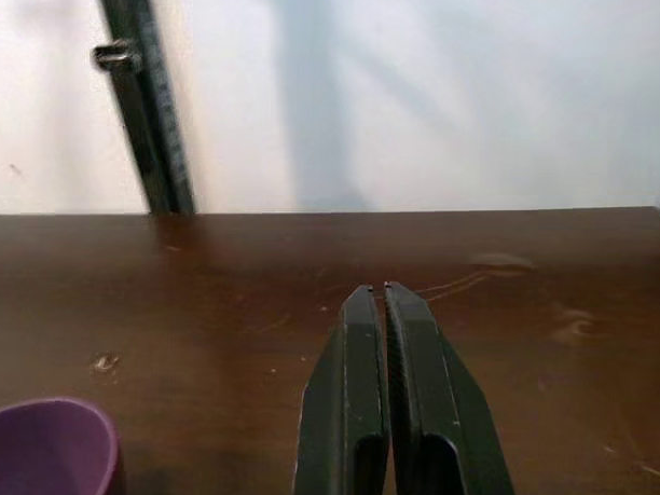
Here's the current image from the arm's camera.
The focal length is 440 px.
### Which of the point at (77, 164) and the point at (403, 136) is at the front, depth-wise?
the point at (403, 136)

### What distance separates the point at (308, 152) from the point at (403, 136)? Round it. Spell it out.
fourteen centimetres

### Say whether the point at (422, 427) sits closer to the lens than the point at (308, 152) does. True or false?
true

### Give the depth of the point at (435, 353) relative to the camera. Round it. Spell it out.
eight centimetres

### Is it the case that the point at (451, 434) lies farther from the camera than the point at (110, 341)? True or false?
false

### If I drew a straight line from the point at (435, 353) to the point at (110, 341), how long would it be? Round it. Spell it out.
thirty-eight centimetres

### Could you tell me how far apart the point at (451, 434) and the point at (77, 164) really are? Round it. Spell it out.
eighty centimetres

